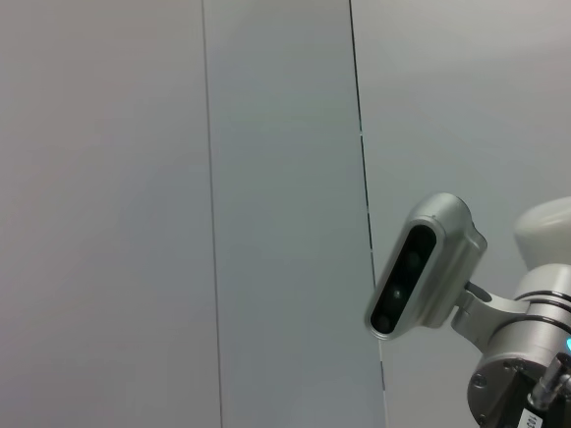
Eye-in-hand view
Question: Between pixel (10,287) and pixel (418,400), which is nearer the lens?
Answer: Pixel (10,287), it seems.

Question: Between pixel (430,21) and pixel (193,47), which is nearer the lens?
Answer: Pixel (193,47), it seems.

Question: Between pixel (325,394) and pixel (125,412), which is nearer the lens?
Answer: Pixel (125,412), it seems.

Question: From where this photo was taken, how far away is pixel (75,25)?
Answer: 56.8cm.

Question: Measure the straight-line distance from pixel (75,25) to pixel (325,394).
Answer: ~53.9cm

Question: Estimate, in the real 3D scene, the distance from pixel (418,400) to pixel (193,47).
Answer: Approximately 58.6cm.

